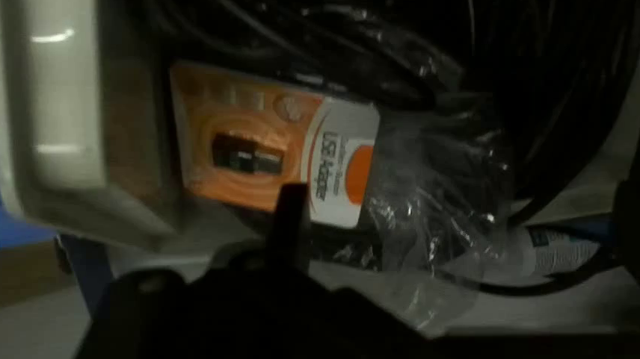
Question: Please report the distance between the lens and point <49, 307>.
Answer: ~0.342 meters

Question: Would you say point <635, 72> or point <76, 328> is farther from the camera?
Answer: point <76, 328>

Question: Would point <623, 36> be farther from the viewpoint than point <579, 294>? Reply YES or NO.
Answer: NO

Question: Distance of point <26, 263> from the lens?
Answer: ~0.292 meters

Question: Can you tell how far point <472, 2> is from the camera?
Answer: ~0.233 meters

